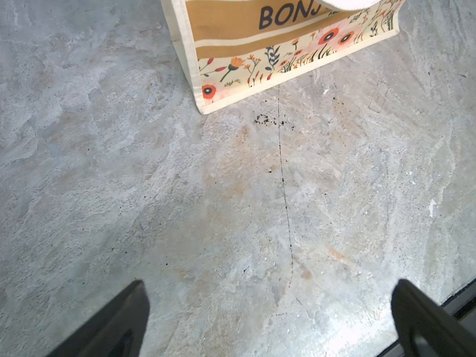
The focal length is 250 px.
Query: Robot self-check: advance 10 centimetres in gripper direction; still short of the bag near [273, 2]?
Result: yes
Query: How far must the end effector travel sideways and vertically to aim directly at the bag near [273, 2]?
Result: 0.4 centimetres to the right and 9.1 centimetres up
